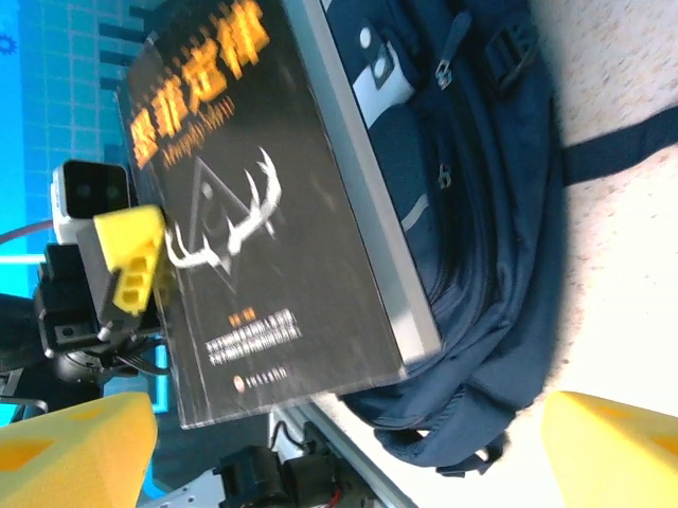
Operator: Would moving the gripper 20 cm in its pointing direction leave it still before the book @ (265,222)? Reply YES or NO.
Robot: NO
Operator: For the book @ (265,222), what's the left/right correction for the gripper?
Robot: left 0.03 m
